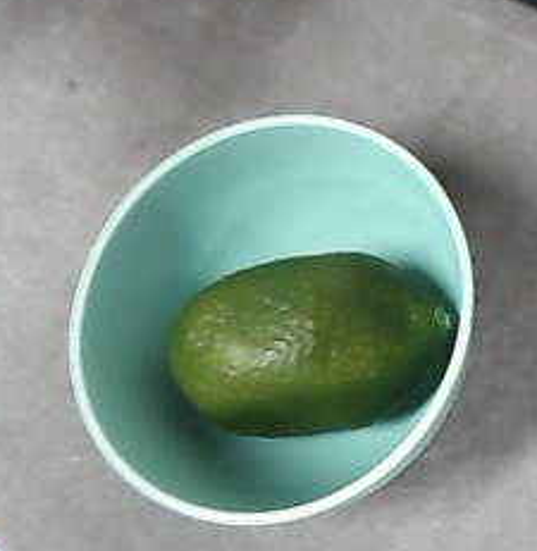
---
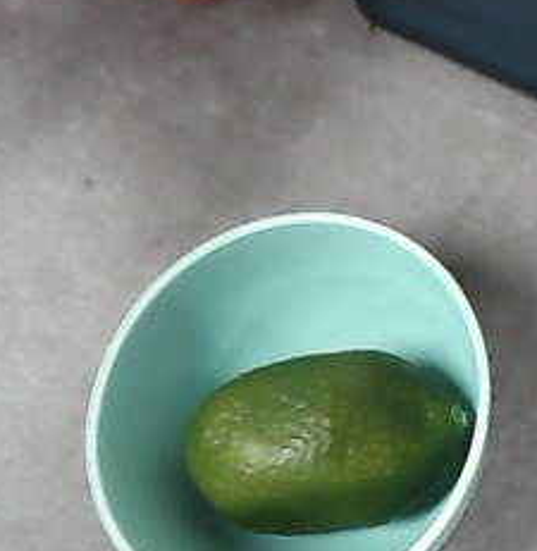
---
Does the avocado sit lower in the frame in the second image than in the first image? yes
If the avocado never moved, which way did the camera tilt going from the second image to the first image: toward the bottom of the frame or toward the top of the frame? toward the bottom of the frame
